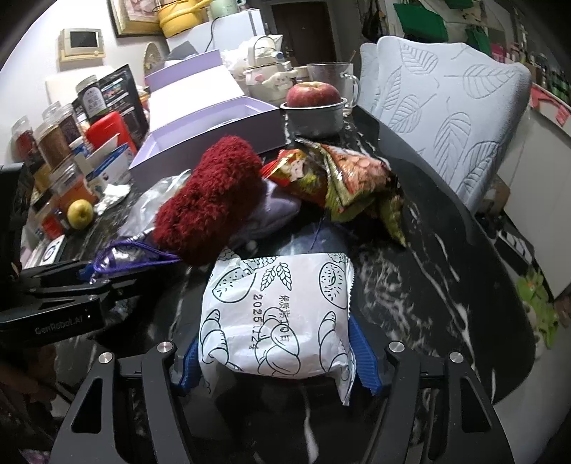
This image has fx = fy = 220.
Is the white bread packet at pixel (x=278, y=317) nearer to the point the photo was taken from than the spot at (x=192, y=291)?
Yep.

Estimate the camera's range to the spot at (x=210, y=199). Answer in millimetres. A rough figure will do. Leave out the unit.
116

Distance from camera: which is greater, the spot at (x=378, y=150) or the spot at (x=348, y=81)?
spot at (x=348, y=81)

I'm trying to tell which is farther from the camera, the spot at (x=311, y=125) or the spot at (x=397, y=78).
spot at (x=397, y=78)

